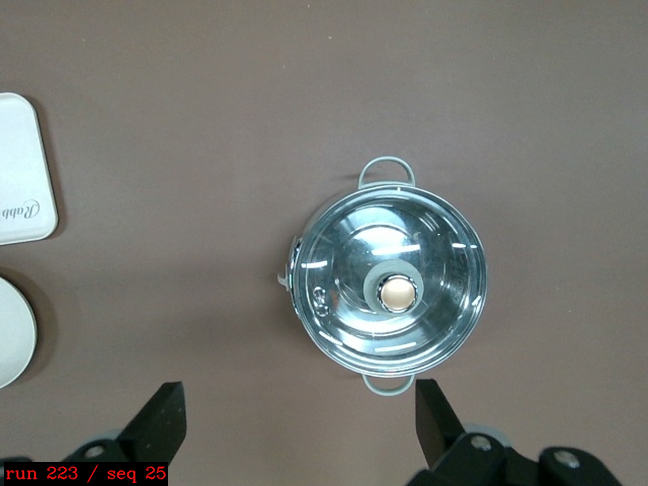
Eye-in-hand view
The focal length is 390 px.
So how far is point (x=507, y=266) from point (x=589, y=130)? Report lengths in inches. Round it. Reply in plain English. Estimated: 10 inches.
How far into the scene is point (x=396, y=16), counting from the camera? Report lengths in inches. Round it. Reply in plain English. Estimated at 23 inches.
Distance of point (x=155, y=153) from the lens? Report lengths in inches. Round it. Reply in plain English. The camera is 23 inches from point (x=155, y=153).
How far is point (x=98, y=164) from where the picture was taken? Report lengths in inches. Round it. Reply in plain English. It's roughly 24 inches from the lens.
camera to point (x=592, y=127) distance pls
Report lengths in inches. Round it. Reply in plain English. 23 inches, roughly.
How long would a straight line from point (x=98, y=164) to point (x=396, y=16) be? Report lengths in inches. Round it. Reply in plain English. I'd say 20 inches.
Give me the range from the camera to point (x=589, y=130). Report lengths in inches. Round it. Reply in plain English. 23 inches.
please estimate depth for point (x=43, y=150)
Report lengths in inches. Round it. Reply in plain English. 23 inches or so.
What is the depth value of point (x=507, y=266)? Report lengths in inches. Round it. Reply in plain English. 24 inches or so.
